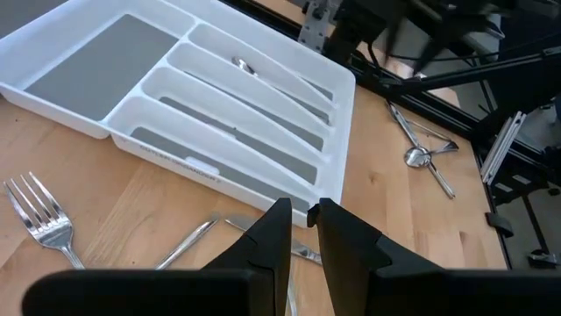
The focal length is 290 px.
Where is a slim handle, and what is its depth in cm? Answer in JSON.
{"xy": [67, 249], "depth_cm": 24.5}
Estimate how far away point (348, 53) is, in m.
0.529
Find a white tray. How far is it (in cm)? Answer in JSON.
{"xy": [117, 66], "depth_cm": 36.6}
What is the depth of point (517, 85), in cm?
52.7
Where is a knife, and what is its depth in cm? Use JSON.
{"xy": [242, 222], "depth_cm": 32.1}
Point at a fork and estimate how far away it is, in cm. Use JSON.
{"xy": [51, 232], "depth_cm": 24.7}
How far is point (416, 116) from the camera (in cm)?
59.0
